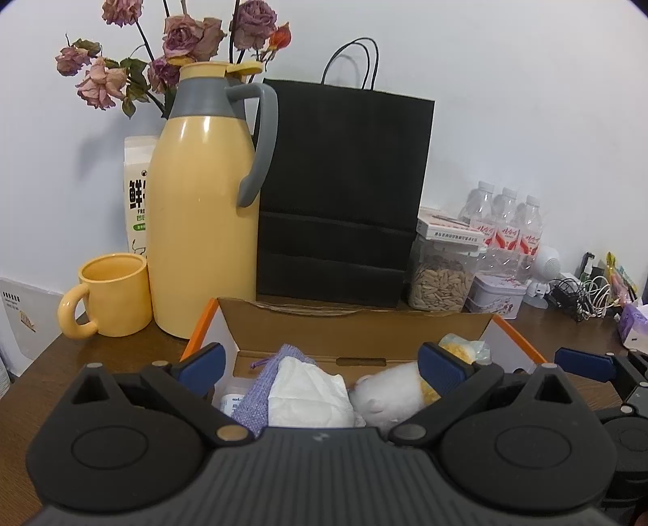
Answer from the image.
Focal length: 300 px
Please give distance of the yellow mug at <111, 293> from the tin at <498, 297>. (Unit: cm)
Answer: 57.5 centimeters
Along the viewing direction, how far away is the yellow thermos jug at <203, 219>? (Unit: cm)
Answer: 28.8 centimeters
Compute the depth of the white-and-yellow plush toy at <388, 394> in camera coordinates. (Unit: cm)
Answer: 22.5 centimeters
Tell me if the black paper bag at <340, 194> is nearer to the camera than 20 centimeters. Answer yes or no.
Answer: no
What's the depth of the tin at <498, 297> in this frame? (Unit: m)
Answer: 0.462 meters
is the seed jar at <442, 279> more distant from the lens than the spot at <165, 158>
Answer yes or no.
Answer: yes
